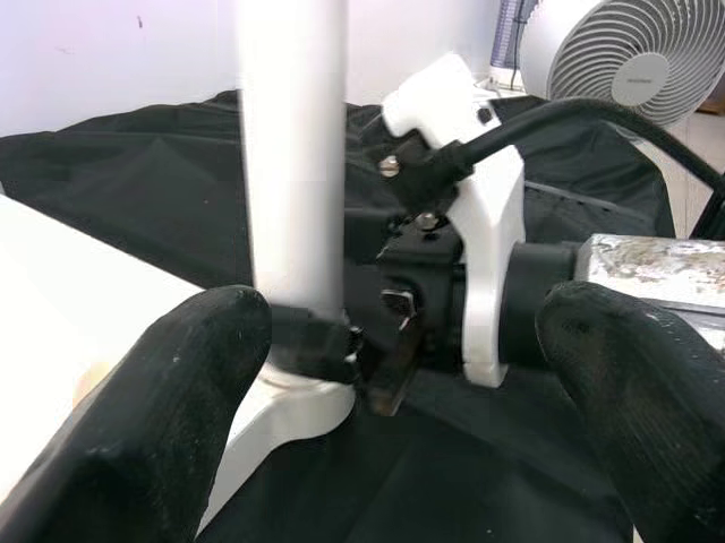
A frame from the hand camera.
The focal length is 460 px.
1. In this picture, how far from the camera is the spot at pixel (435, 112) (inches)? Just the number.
5.7
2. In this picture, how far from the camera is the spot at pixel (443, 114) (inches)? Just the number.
5.7
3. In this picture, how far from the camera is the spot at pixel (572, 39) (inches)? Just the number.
21.6
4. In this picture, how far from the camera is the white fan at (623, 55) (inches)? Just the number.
21.8
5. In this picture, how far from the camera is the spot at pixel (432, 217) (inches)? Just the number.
6.7
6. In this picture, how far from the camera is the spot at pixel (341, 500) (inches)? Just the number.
8.2
